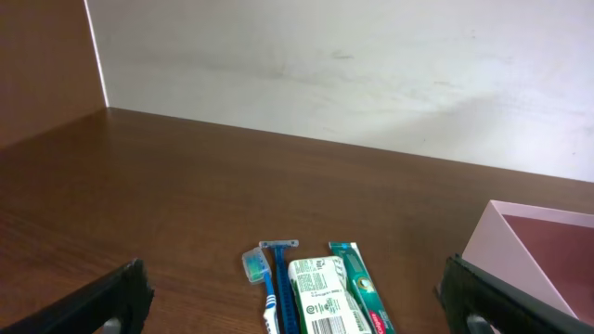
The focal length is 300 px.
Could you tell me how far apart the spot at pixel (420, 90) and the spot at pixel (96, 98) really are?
693mm

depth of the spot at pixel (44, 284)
287mm

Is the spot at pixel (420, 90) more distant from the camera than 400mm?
yes

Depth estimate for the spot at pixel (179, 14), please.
579mm

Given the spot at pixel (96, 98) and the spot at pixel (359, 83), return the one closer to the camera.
the spot at pixel (359, 83)

